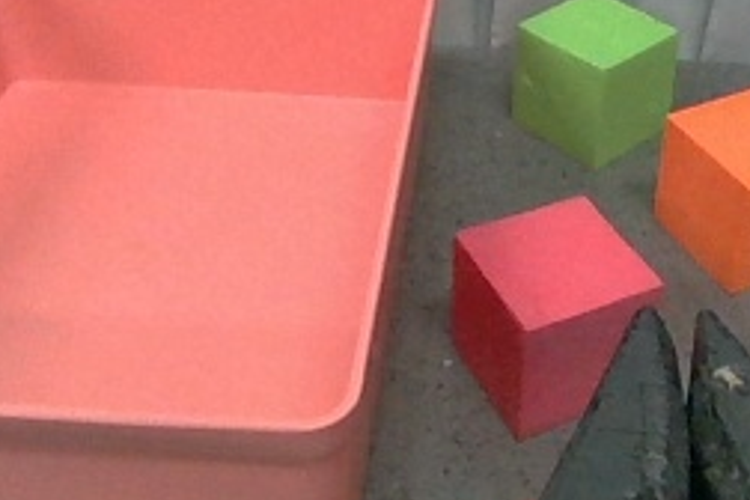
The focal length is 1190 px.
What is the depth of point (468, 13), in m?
0.71
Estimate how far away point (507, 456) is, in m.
0.46
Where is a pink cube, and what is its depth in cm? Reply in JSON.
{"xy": [546, 281], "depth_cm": 45.1}
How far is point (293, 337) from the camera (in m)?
0.50
